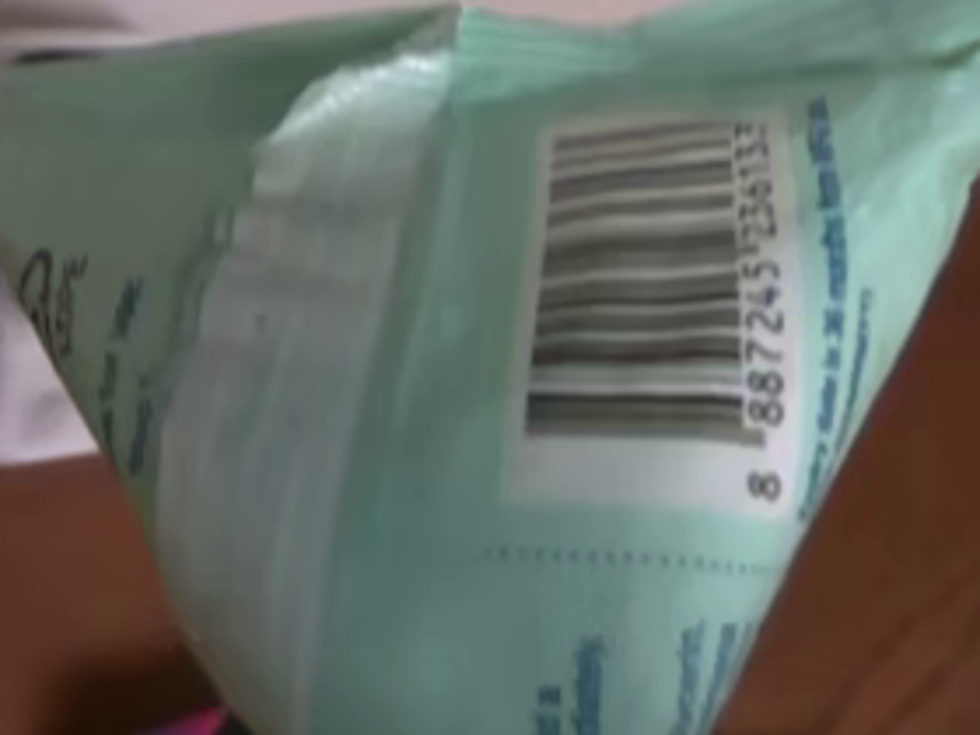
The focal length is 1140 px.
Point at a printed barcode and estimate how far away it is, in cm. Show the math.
Pixel: (652, 309)
Opposite edges: (537, 283), (775, 283)
Span in pixels = 775 - 537 = 238 px
Actual span ~ 1.5 cm
Distance = focal length * actual span / span in pixels = 1140 * 1.5 / 238 = 7.2 cm
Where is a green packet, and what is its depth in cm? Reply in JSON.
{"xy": [474, 271], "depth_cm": 7.5}
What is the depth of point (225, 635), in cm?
7.0
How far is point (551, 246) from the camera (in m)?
0.075
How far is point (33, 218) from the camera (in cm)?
8.8
